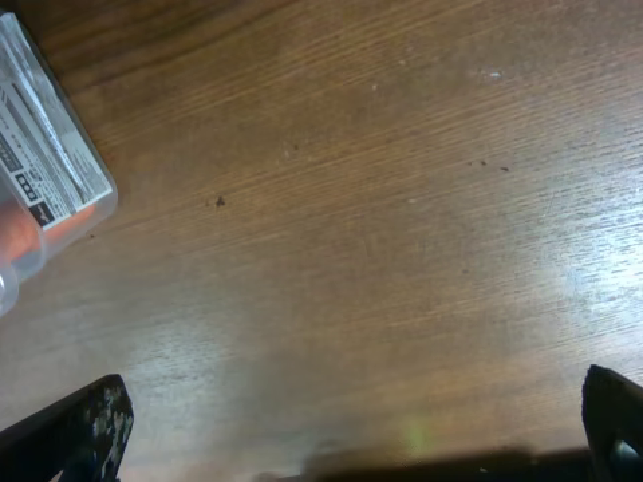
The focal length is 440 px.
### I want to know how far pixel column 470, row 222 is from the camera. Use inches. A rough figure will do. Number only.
9

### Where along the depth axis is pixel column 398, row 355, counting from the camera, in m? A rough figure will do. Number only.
0.27

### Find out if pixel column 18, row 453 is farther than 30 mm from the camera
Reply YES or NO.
YES

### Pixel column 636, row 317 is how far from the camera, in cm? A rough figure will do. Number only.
23

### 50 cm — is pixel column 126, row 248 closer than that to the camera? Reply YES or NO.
YES

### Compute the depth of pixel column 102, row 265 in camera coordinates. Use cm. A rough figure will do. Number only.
28

